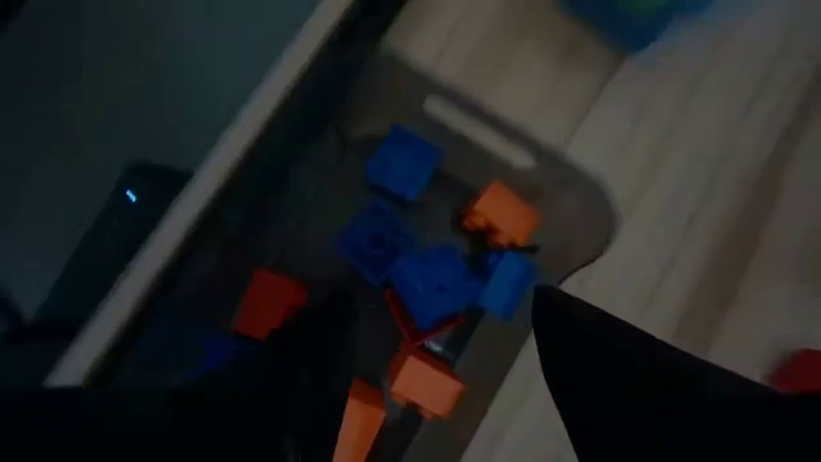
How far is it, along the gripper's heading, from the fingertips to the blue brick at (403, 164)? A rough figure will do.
12cm.

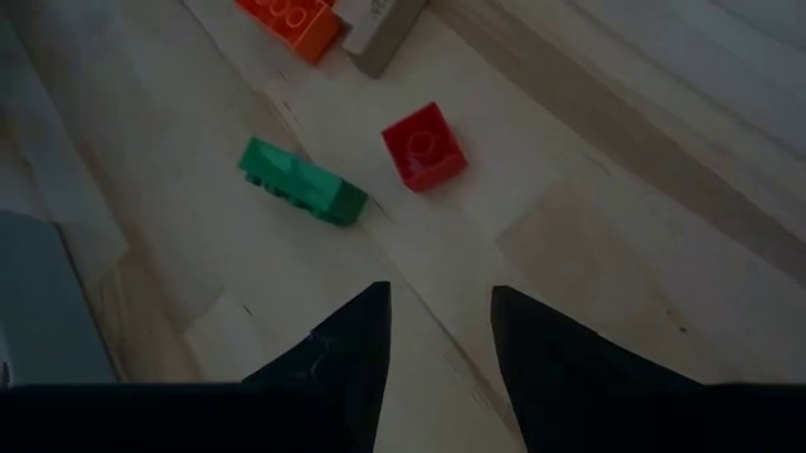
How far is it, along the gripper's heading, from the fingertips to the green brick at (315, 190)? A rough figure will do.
10cm.

